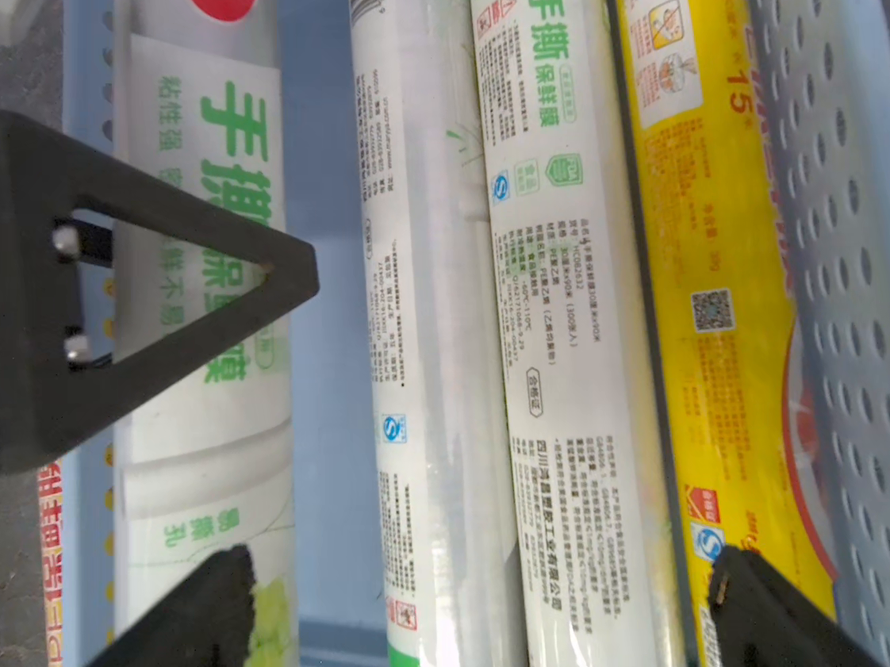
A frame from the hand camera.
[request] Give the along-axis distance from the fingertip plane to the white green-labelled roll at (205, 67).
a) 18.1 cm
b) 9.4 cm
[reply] b
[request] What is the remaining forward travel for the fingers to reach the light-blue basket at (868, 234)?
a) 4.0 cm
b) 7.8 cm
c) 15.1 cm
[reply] a
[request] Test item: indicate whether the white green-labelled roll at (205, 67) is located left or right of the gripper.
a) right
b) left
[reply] b
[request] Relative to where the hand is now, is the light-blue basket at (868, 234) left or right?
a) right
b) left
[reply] a
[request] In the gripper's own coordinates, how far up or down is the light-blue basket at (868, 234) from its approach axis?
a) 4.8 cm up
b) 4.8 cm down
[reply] a
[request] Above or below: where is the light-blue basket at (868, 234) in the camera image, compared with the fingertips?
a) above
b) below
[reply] a
